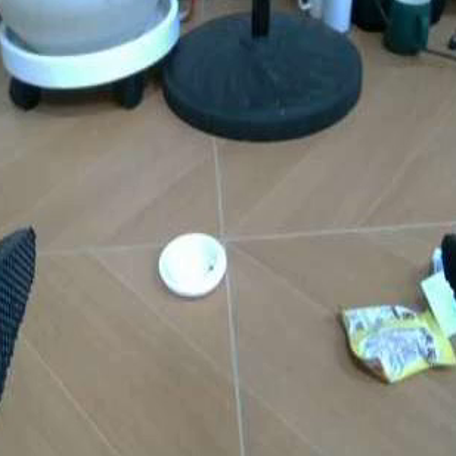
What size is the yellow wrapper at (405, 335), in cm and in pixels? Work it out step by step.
Real size ≈ 11.1 cm
Opposite edges: (352, 350), (439, 326)
Size in pixels = sqrt((439 - 352)^2 + (350 - 326)^2) = 90 px
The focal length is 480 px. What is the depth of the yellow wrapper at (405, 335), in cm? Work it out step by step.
Distance from the camera = focal length * real size / size in pixels = 480 * 11.1 / 90 = 59.2 cm
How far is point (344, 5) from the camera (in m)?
1.113
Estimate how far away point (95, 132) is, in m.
0.938
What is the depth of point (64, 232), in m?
0.751
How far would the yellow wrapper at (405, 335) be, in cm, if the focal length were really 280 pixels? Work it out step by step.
Distance from the camera = focal length * real size / size in pixels = 280 * 11.1 / 90 = 34.5 cm
